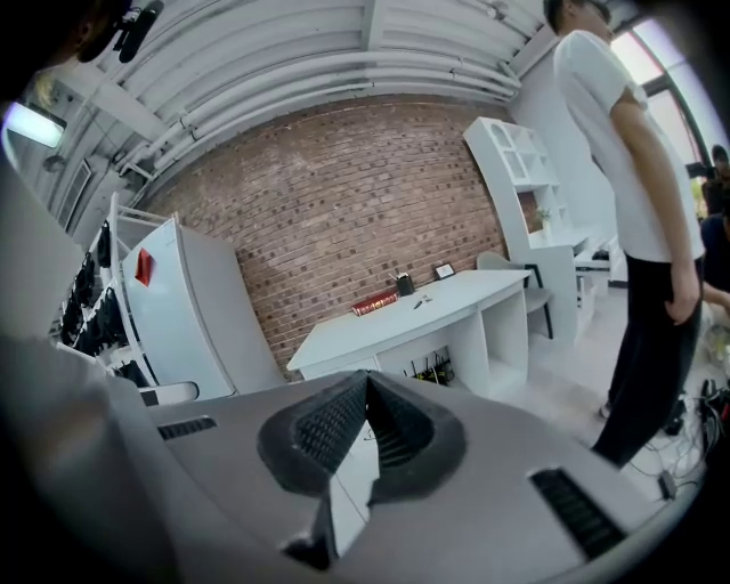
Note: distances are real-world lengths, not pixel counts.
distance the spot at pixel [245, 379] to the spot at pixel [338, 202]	121.2 centimeters.
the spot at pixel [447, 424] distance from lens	4.9 centimeters.
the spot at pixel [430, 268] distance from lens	123.2 centimeters.
